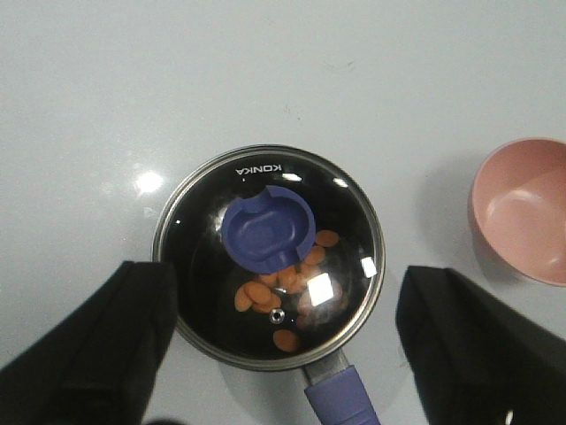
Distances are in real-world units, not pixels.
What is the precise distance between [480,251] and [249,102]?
27.8cm

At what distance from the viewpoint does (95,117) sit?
46.6 centimetres

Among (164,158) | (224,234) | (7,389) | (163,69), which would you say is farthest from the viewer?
(163,69)

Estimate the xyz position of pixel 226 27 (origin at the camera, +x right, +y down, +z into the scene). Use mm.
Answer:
(-67, -193, 512)

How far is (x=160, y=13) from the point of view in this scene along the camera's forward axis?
0.52m

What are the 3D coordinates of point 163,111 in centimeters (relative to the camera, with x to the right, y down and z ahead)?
(-13.0, -8.8, 47.0)

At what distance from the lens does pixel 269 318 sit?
30.0cm

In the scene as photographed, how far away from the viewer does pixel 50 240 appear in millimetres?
416

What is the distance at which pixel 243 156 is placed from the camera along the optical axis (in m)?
0.36

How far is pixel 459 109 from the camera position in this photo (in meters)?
0.47

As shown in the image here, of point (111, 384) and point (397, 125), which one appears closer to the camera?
point (111, 384)

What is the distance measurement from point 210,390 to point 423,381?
321 mm

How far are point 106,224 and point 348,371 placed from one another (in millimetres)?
264

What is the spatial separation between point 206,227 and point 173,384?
14.5cm

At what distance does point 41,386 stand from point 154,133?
16.34 inches

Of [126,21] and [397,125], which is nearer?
[397,125]

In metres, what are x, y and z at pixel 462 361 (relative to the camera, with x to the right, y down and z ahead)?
(0.031, 0.030, 0.077)

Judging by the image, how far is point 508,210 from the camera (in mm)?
416

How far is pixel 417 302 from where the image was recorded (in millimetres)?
96

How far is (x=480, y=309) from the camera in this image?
0.283 feet

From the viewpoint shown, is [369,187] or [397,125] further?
[397,125]

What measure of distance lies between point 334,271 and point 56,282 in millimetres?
261

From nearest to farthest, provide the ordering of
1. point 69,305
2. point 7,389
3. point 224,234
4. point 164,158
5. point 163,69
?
point 7,389, point 224,234, point 69,305, point 164,158, point 163,69
